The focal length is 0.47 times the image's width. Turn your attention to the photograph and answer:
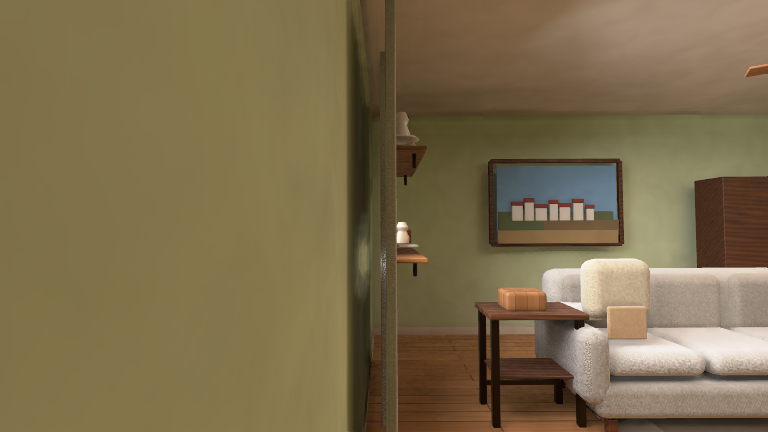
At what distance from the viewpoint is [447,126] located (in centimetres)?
462.4

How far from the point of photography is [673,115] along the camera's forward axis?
4628mm

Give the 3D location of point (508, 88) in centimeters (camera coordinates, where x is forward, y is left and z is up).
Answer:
(373.2, -125.2, 128.2)

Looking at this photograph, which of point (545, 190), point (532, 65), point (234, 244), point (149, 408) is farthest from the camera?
point (545, 190)

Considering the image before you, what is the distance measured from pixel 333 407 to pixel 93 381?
3.122 ft

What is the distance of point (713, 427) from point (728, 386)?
0.314 meters

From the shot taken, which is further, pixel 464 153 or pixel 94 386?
pixel 464 153

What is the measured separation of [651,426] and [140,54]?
10.590 ft

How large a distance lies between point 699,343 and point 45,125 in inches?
134.39

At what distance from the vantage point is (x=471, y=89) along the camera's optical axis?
147.80 inches

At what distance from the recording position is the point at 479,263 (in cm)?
457.0

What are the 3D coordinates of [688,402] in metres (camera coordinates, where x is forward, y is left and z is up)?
(2.276, -1.867, -1.143)

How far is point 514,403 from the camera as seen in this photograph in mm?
2751

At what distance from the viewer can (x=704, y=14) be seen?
2444 millimetres

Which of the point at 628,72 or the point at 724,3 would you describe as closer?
the point at 724,3

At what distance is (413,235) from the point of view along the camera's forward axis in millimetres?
4581

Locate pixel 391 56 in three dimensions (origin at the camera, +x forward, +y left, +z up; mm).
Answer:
(1447, -29, 622)

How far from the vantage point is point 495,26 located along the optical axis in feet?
8.459

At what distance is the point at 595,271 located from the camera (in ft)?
8.357

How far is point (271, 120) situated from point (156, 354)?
1.033 ft

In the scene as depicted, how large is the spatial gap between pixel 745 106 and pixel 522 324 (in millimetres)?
3630

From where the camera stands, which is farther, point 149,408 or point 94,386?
point 149,408

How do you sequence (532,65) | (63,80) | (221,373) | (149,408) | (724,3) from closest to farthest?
1. (63,80)
2. (149,408)
3. (221,373)
4. (724,3)
5. (532,65)
